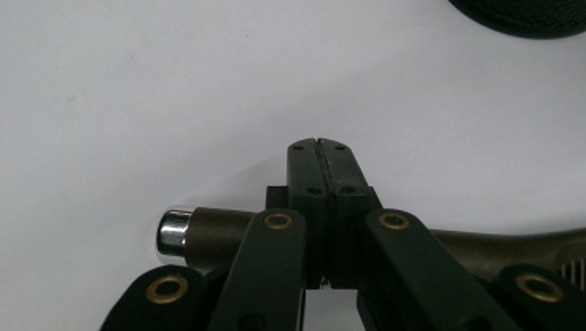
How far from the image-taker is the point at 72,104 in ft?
0.45

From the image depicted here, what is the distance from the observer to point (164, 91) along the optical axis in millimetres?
138

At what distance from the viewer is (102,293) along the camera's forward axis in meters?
0.11

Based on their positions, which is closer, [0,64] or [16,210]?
[16,210]

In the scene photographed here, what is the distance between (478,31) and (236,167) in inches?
4.68

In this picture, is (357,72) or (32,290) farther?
(357,72)

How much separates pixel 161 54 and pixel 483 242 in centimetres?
13.7

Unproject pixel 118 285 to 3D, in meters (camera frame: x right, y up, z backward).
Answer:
(-0.056, -0.039, -0.110)

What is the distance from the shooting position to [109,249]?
0.375ft

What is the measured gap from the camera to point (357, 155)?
0.13 metres

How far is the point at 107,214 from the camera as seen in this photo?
11.9 cm

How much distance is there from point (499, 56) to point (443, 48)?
2.3 centimetres

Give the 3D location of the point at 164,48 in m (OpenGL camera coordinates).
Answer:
(-0.055, 0.050, -0.146)

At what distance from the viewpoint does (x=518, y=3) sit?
138 mm

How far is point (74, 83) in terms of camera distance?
0.458 feet

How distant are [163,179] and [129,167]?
14 millimetres

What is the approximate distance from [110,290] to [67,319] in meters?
0.01

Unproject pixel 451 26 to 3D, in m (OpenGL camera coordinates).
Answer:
(0.069, 0.061, -0.150)

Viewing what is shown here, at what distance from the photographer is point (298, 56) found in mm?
144

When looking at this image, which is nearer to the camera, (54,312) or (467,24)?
(54,312)

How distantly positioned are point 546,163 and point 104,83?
0.17m
